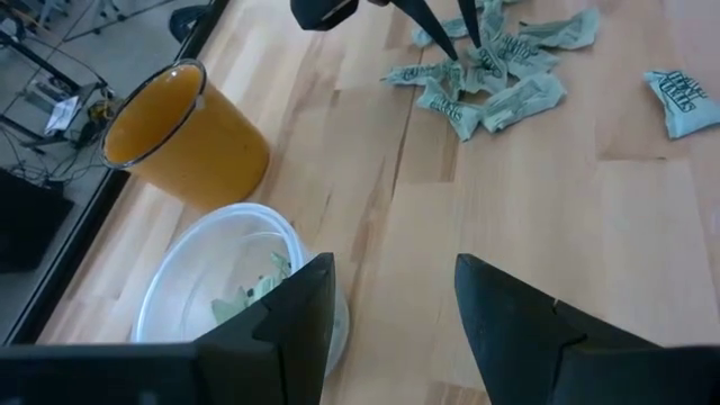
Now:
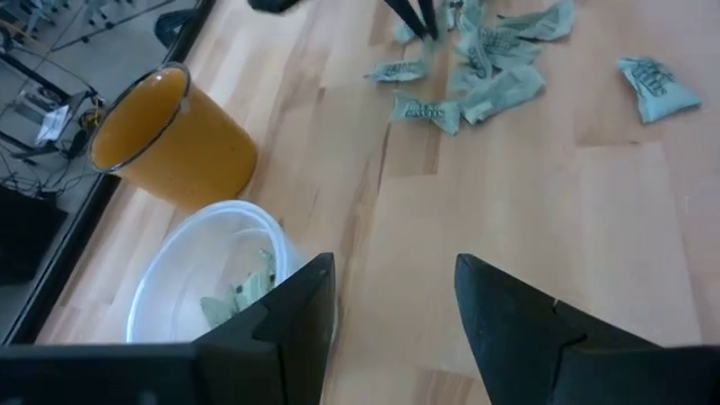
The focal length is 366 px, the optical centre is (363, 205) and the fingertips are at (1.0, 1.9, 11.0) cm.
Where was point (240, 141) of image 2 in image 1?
[253, 139]
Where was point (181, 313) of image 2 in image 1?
[191, 315]
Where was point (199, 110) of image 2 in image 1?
[214, 108]
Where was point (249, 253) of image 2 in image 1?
[259, 256]
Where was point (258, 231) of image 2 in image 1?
[270, 234]
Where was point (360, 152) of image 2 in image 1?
[375, 156]
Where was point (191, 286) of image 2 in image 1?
[201, 288]
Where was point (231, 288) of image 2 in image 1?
[241, 291]
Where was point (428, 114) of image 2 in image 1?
[446, 117]
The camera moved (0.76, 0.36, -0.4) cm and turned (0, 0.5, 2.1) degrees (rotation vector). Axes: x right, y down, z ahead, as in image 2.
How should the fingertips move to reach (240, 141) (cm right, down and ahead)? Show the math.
Match in image 1: (253, 139)
Lens distortion: small
Without the rotation = (253, 139) rotated by (0, -0.5, -2.1) degrees = (247, 143)
Parallax in x = 247 - 240 = 7 px, too small to triangulate
Depth by eye ≈ 33.4 cm
Right of the camera = (x - centre x) × depth / focal length = (240 - 363) × 33.4 / 366 = -11.2 cm
Down from the camera = (y - centre y) × depth / focal length = (141 - 205) × 33.4 / 366 = -5.8 cm
From the fingertips = (right, down, depth) - fingertips = (-11.2, -5.8, 33.4) - (1.0, 1.9, 11.0) = (-12.2, -7.7, 22.4) cm
If I closed now, would that point be between the fingertips? no
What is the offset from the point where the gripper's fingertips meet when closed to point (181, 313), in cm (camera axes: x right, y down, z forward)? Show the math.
Match in image 1: (191, 315)
Lens distortion: small
Without the rotation = (191, 315) rotated by (0, -0.5, -2.1) degrees = (191, 322)
Parallax in x = 191 - 181 = 10 px
Pixels from centre = 191 - 363 = -172 px
Depth = (focal length × move right - pixels from centre × move ahead) / parallax = (366 × 0.76 - (-172) × (-0.4)) / 10 = (278.16 - 68.8) / 10 = 209.36 / 10 = 20.9 cm
Right of the camera = (x - centre x) × depth / focal length = (181 - 363) × 20.9 / 366 = -10.4 cm
Down from the camera = (y - centre y) × depth / focal length = (313 - 205) × 20.9 / 366 = 6.2 cm
From the fingertips = (right, down, depth) - fingertips = (-10.4, 6.2, 20.9) - (1.0, 1.9, 11.0) = (-11.4, 4.3, 9.9) cm
If I closed now, would that point be between the fingertips? no
